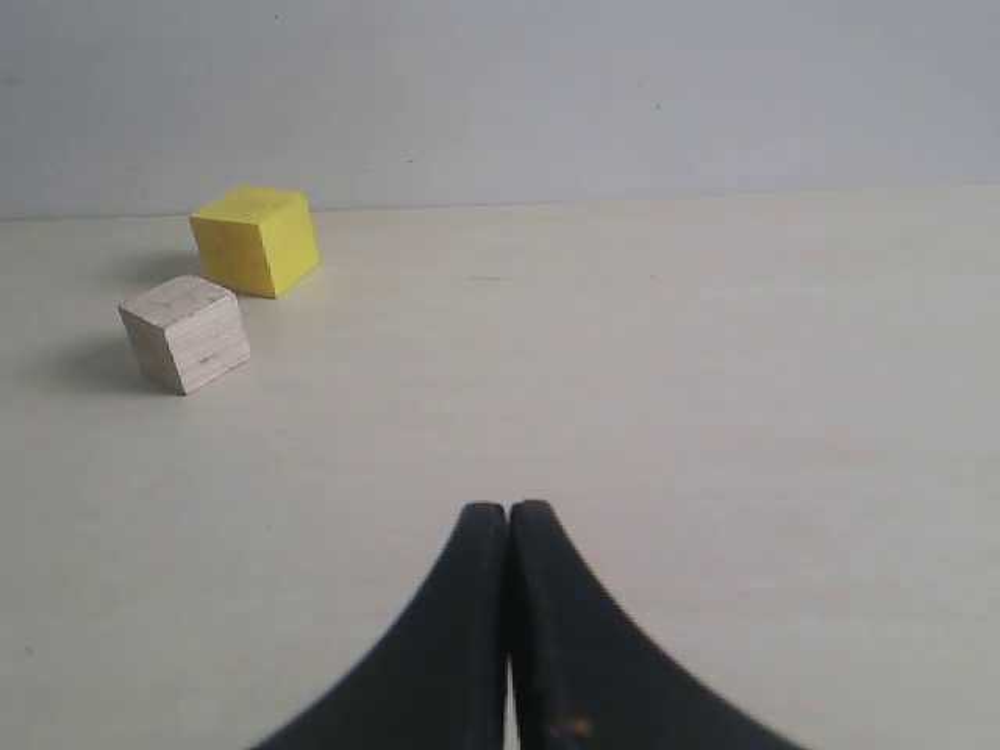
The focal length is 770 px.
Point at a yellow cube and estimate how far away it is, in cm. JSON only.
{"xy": [253, 238], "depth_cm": 54.5}
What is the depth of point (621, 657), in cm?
7.5
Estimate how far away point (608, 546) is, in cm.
35.4
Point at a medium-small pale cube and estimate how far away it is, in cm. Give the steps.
Position in the image: (185, 332)
Endpoints: (136, 357), (239, 308)
Size in the image = √((239 − 136)² + (357 − 308)²) = 114 px
Real size ≈ 7.1 cm
Distance = focal length × real size ÷ size in the image = 770 × 7.1 ÷ 114 = 48.0 cm
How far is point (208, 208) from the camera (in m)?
0.566
